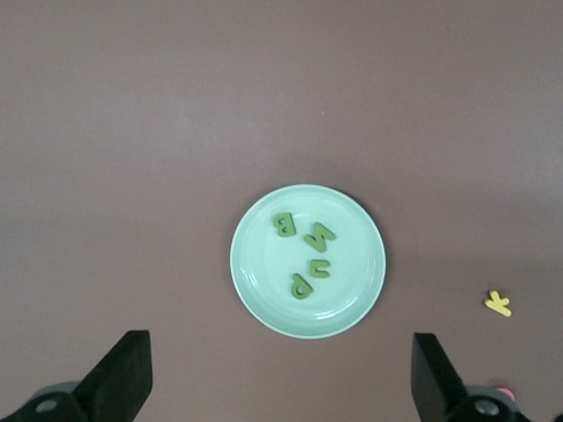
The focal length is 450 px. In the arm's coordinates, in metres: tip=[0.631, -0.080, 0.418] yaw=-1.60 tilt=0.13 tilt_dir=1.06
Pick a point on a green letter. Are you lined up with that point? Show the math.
Green letter: at (322, 231)
Where the gripper would land: (337, 227)
Gap right in the picture ≈ -0.021 m
Gap up in the picture ≈ -0.005 m
Picture right, in the arm's axes = (cos(yaw), sin(yaw)) = (cos(-1.60), sin(-1.60)) = (-0.029, -1.000)
Picture up, in the arm's axes = (-sin(yaw), cos(yaw)) = (1.000, -0.029)
Move = gap right · picture right + gap up · picture up = -0.021 · (-0.029, -1.000) + (-0.005) · (1.000, -0.029) = (-0.004, 0.021) m
Goal = tip + move = (0.631, -0.080) + (-0.004, 0.021) = (0.627, -0.059) m
Length of the move = √((-0.004)² + 0.021²) = 0.021 m
Lined up (within 0.02 m)? 0.021 ≥ 0.02, so no
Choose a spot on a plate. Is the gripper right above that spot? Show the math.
Plate: at (307, 256)
Where the gripper would land: (337, 227)
Gap right in the picture ≈ -0.042 m
Gap up in the picture ≈ -0.039 m
Picture right, in the arm's axes = (cos(yaw), sin(yaw)) = (cos(-1.60), sin(-1.60)) = (-0.029, -1.000)
Picture up, in the arm's axes = (-sin(yaw), cos(yaw)) = (1.000, -0.029)
Move = gap right · picture right + gap up · picture up = -0.042 · (-0.029, -1.000) + (-0.039) · (1.000, -0.029) = (-0.038, 0.043) m
Goal = tip + move = (0.631, -0.080) + (-0.038, 0.043) = (0.593, -0.037) m
Length of the move = √((-0.038)² + 0.043²) = 0.057 m
Lined up (within 0.02 m)? 0.057 ≥ 0.02, so no
